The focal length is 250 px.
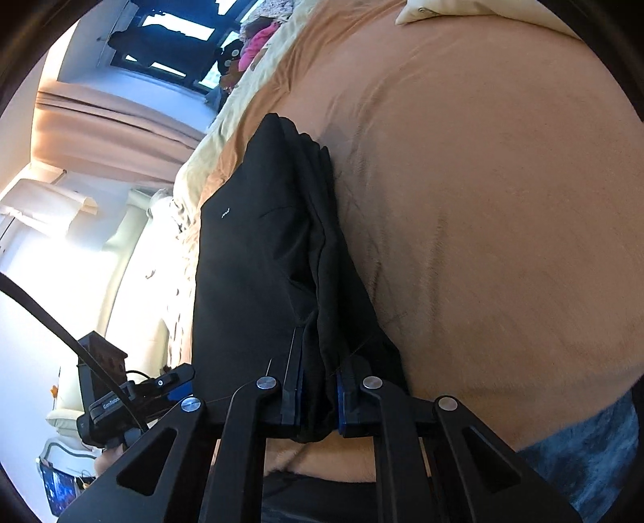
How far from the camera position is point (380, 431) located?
2.40 inches

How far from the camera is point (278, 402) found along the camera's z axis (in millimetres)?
76

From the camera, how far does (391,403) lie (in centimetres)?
7.0

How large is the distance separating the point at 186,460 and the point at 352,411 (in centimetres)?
5.3

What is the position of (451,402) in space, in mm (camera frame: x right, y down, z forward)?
(45, 45, 68)

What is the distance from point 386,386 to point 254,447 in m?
0.048

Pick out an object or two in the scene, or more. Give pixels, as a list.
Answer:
- tan bedspread [503,221]

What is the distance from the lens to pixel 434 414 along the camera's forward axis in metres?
0.067

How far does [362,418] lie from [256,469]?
0.036m

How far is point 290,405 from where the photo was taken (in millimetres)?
73

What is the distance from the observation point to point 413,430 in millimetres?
57

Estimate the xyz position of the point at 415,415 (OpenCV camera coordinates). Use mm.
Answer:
(31, 48, 68)

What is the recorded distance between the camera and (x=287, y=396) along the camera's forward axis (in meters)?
0.077

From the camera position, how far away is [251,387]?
7.8 cm
